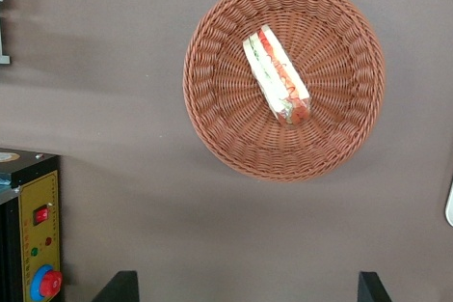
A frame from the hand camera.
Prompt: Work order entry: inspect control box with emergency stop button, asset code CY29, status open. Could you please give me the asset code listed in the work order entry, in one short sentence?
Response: The asset code is CY29.

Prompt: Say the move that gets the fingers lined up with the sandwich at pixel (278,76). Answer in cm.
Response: right 1.3, then up 10.2

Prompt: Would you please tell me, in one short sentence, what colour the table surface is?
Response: The table surface is grey.

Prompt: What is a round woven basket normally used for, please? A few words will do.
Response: Holding or serving food and other items

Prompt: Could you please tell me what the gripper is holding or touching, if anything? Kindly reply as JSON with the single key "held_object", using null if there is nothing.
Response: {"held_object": null}

